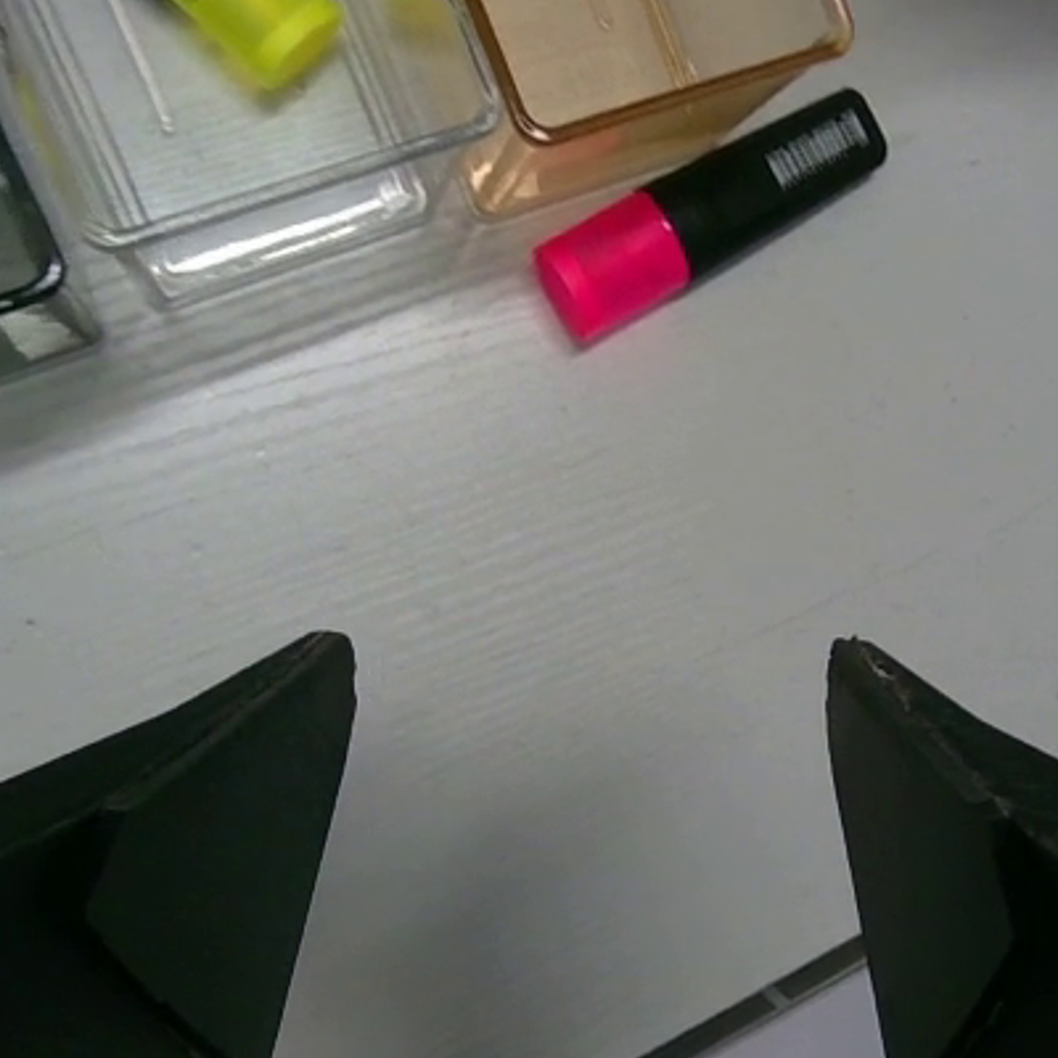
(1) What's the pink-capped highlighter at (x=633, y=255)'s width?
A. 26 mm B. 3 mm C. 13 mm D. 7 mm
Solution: A
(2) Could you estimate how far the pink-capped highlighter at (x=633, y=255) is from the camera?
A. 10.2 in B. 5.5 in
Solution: A
